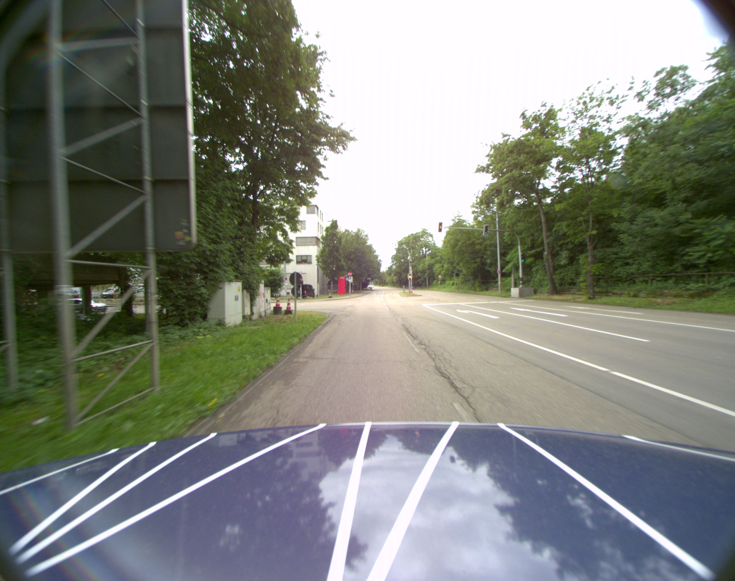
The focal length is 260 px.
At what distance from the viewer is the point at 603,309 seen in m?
14.1

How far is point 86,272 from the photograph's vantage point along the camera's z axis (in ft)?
38.6

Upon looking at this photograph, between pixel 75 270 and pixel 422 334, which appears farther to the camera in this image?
pixel 75 270

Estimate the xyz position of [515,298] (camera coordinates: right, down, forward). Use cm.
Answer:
(1428, 44, 2508)

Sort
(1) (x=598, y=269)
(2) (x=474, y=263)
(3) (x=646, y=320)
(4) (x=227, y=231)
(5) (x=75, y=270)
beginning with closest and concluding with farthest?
(4) (x=227, y=231) < (3) (x=646, y=320) < (5) (x=75, y=270) < (1) (x=598, y=269) < (2) (x=474, y=263)

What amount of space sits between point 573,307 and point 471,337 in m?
11.5

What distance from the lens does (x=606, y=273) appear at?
17.4 meters

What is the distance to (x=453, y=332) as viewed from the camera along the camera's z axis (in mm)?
9282

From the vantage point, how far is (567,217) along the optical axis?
20491 millimetres

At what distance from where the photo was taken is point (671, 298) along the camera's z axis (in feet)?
43.3

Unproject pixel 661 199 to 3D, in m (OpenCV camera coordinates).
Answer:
(17.44, -5.58, 15.36)

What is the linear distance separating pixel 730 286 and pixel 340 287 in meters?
42.8

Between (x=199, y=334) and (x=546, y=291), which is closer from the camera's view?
(x=199, y=334)

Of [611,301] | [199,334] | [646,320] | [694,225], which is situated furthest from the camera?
[611,301]

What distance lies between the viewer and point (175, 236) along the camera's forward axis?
11.4 ft

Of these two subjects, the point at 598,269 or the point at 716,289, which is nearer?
the point at 716,289

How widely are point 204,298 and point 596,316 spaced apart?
52.9ft

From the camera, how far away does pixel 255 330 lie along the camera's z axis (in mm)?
9686

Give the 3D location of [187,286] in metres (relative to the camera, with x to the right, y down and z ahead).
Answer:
(-5.94, -0.21, 8.46)

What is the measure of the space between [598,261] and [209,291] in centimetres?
2280

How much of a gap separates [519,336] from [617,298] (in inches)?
519

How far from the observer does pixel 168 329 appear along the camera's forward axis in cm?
793

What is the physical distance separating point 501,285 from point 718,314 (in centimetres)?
1951
